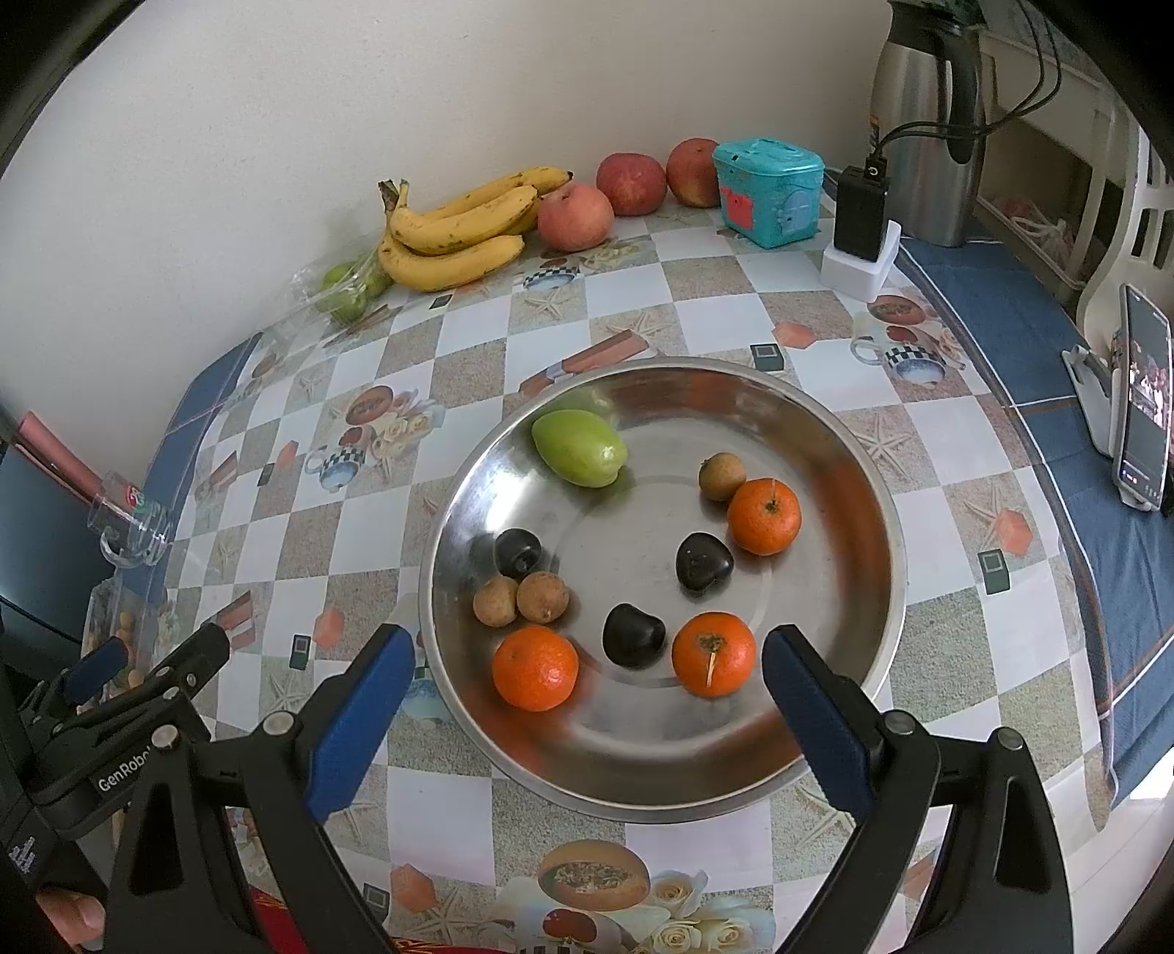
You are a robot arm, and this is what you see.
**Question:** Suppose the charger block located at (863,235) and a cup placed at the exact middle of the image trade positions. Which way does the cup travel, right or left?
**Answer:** right

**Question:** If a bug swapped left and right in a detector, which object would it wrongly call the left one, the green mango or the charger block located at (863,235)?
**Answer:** the charger block

